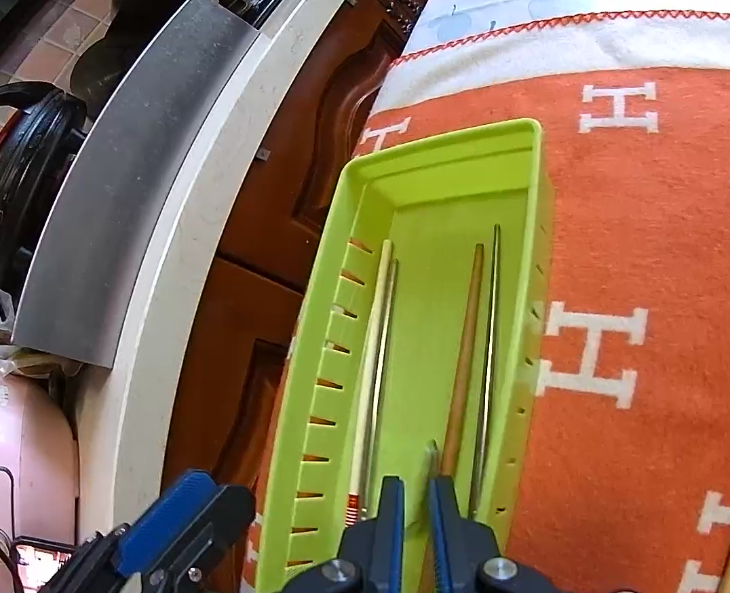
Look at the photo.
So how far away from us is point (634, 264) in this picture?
15.9 cm
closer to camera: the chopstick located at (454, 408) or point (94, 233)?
The chopstick located at (454, 408)
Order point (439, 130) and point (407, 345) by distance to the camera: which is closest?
Point (407, 345)
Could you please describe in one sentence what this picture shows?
A gripper reaches into a green plastic basket holding several chopsticks, which sits on an orange cloth patterned with white H shapes, with a kitchen counter and dark wooden cabinets to the left.
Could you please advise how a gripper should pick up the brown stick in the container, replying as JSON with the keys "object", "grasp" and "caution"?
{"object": "brown stick", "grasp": "Close the jaws across its narrow width, near the middle of its length, and lift straight up.", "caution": "Avoid catching the metal stick beside it or bumping the container walls."}
